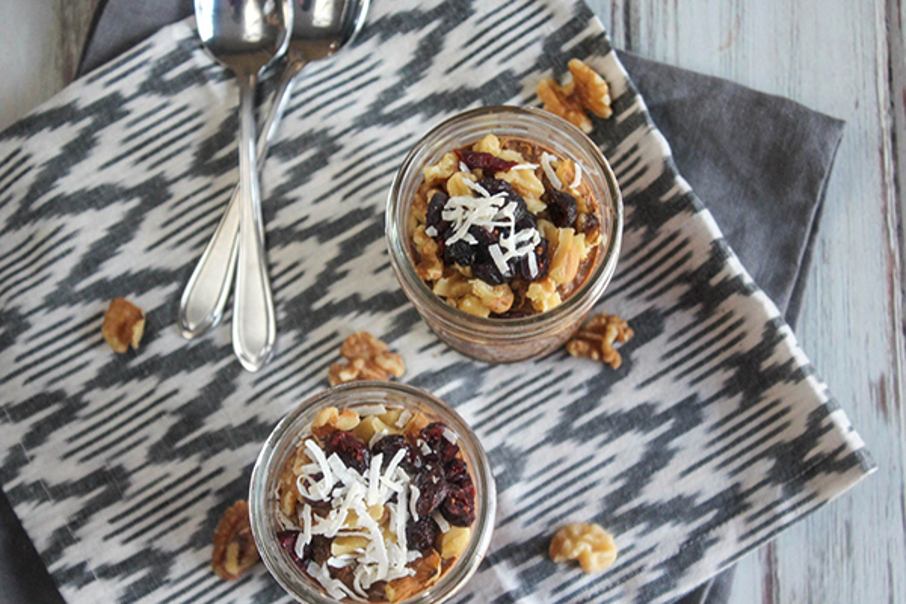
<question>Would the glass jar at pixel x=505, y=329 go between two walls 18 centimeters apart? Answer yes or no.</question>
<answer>Yes</answer>
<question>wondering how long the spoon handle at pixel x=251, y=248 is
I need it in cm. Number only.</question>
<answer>10.6</answer>
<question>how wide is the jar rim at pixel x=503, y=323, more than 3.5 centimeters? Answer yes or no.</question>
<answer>Yes</answer>
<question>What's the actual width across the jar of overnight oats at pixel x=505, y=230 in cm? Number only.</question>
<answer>7.5</answer>
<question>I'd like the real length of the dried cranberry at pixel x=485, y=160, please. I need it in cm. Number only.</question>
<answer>1.9</answer>
